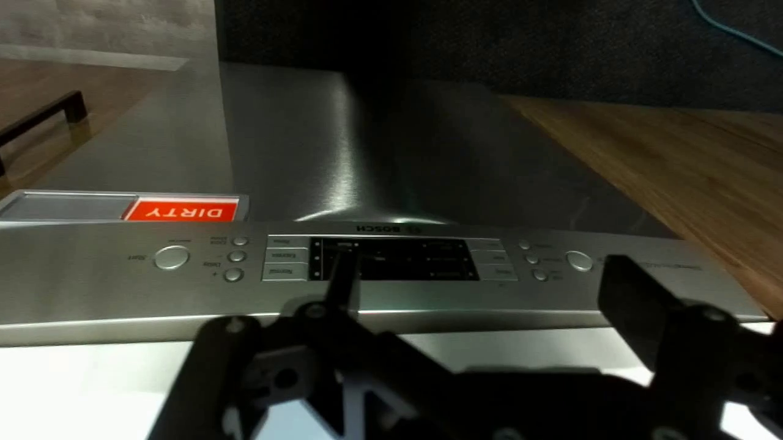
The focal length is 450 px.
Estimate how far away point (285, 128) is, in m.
0.561
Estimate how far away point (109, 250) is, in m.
0.296
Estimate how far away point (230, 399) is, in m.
0.084
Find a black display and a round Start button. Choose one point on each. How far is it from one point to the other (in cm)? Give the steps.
Black display: at (404, 260), depth ≈ 32.1 cm
Round Start button: at (172, 256), depth ≈ 29.6 cm
Gap across the image ≈ 15.3 cm
Depth gap = 32.1 − 29.6 = 2.5 cm
Distance = √(gap across the image² + depth gap²) = √(15.3² + 2.5²) = 15.5 cm
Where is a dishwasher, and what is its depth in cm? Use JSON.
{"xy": [287, 140], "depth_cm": 52.3}
